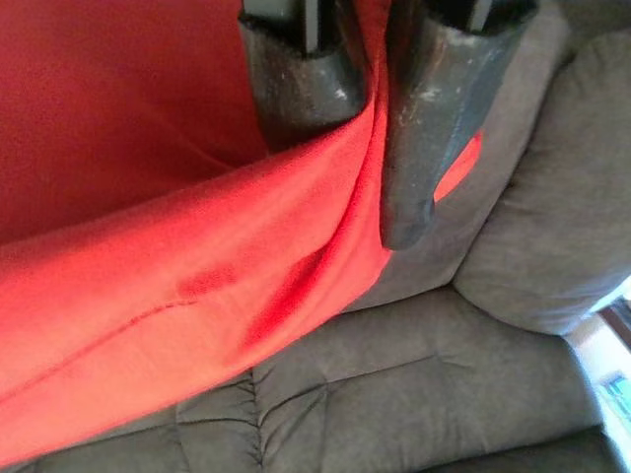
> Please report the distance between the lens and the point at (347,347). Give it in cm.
77.2 centimeters
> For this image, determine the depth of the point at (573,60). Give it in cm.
44.4 centimeters
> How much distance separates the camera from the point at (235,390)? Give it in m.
0.774 meters
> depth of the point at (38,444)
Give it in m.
0.091 meters
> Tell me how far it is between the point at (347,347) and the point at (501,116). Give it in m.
0.496 meters
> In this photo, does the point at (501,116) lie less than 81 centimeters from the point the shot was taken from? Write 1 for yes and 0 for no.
1
